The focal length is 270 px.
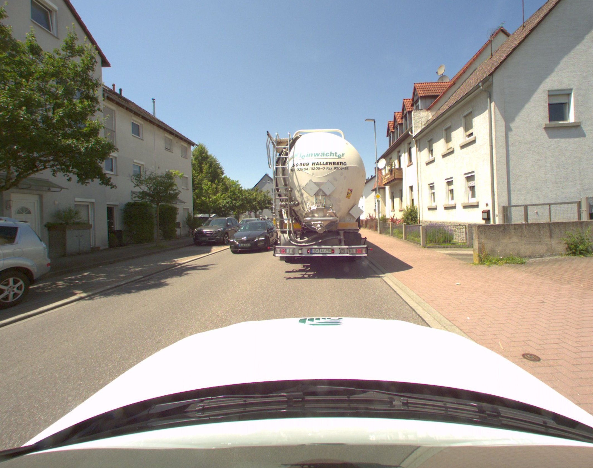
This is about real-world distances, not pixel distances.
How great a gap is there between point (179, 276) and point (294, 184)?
4138 millimetres

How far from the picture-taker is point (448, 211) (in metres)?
14.5

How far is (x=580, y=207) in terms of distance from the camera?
6887mm

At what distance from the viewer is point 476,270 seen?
6235 millimetres

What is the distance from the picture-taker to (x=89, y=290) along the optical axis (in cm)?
678

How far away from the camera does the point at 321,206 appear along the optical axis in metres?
6.52

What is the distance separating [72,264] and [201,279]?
559cm

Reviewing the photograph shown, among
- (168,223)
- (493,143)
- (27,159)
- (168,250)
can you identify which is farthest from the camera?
(168,223)

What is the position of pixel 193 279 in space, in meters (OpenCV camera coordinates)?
(-2.69, 1.17, 7.48)

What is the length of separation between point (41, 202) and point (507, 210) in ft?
61.3

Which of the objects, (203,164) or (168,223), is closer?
(168,223)

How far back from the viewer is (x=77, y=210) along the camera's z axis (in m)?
12.5

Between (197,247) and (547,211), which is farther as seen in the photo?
(197,247)

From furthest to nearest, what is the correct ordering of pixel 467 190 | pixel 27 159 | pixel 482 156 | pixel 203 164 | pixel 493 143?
1. pixel 203 164
2. pixel 467 190
3. pixel 482 156
4. pixel 493 143
5. pixel 27 159

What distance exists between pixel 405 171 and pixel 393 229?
309 inches

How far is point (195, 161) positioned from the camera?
43.8 m

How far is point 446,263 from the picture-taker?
7.48 metres

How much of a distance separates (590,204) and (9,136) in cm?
1486

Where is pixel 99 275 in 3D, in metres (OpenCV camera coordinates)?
(-5.78, 1.17, 8.60)

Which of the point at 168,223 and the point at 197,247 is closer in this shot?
the point at 197,247

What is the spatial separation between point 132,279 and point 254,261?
3598mm

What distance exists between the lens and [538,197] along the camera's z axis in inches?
395

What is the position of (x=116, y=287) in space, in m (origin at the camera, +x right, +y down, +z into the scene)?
(-4.40, 1.27, 7.17)
